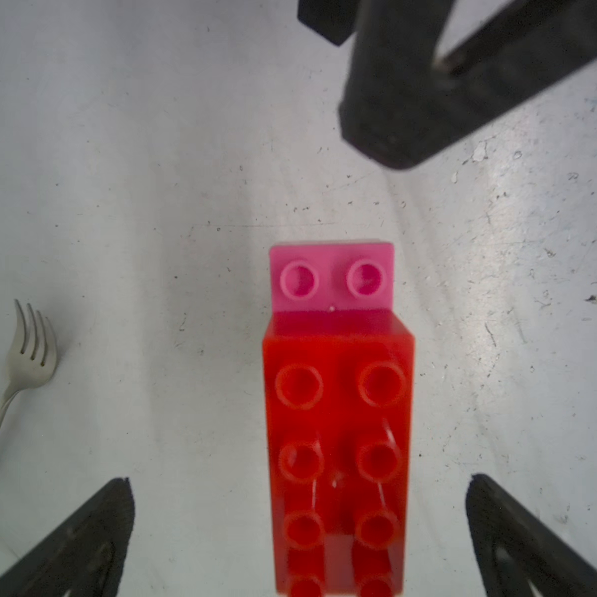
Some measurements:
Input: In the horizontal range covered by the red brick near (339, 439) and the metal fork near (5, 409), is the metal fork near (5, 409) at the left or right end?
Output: Left
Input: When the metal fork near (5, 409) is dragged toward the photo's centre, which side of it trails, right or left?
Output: Left
